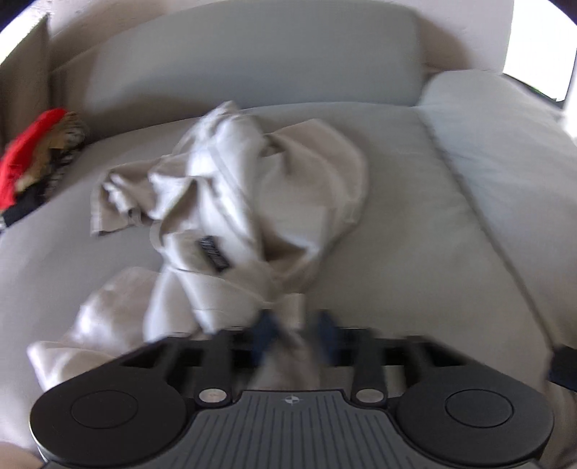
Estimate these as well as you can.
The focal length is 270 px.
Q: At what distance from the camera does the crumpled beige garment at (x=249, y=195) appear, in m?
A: 0.183 metres
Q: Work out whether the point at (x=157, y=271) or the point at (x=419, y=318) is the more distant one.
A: the point at (x=157, y=271)
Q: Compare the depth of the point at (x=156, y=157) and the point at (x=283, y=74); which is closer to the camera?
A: the point at (x=156, y=157)
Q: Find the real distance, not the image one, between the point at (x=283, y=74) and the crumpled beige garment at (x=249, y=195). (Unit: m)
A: 0.364 metres
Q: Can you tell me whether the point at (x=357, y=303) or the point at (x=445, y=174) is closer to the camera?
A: the point at (x=357, y=303)
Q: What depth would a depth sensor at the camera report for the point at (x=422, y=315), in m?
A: 0.173 metres
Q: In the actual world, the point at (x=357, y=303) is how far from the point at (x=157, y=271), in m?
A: 0.162 metres
